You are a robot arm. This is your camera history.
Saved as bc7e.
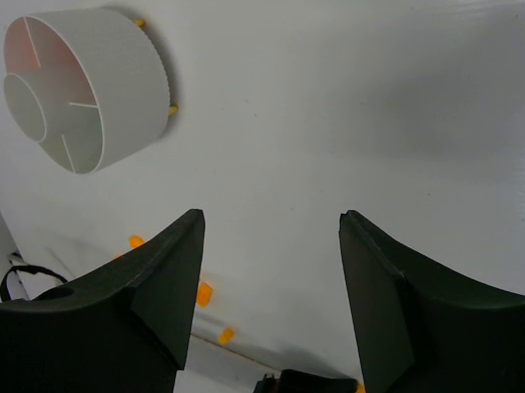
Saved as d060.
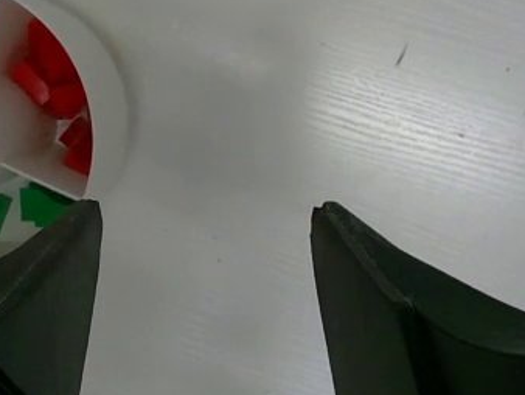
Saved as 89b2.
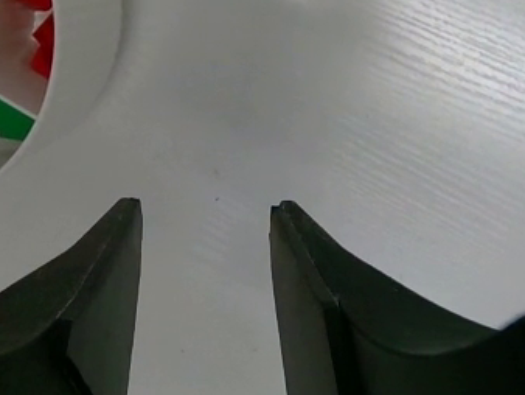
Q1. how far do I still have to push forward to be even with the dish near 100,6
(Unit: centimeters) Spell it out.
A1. twelve centimetres

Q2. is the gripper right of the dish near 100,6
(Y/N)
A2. Y

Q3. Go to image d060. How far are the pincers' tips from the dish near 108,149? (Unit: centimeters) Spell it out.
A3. sixteen centimetres

